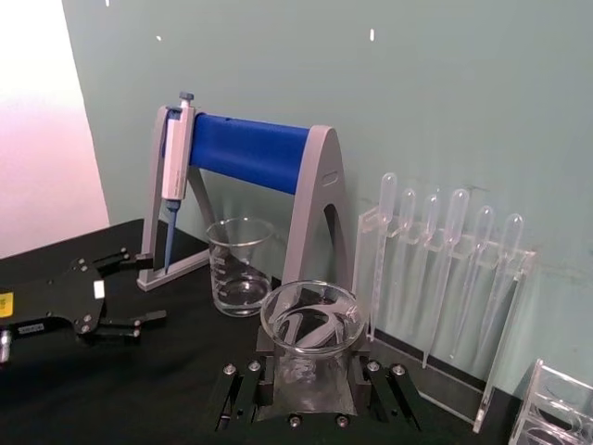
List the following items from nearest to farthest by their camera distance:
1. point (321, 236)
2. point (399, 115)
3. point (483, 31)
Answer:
point (483, 31), point (399, 115), point (321, 236)

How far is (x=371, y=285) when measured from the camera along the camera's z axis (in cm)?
42.2

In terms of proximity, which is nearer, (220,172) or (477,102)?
(477,102)

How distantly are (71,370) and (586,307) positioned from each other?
538mm

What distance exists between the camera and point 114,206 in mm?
1015

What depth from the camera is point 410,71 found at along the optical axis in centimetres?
36.8

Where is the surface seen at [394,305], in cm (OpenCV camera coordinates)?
(12.7, 10.6, 46.6)

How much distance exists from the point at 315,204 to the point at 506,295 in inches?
8.51

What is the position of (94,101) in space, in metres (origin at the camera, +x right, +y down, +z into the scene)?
(-0.490, -0.298, 0.889)

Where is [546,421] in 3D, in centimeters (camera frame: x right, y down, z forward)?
(24.9, 19.7, 35.8)

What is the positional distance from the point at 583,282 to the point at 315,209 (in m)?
0.251

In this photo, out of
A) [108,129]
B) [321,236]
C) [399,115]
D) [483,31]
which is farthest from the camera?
[108,129]

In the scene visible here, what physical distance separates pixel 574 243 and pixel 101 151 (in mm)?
1009

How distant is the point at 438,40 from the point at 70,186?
3.196 ft

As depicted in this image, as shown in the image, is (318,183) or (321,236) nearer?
(318,183)

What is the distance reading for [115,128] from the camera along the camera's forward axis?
0.857 m

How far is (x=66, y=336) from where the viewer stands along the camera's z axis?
47.0 cm

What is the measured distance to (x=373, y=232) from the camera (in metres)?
0.380

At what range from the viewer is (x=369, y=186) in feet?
1.460

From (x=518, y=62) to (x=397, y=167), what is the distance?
14.7cm

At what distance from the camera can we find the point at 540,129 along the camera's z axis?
12.20 inches

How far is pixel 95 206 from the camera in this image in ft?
3.408

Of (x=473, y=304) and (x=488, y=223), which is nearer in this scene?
(x=488, y=223)
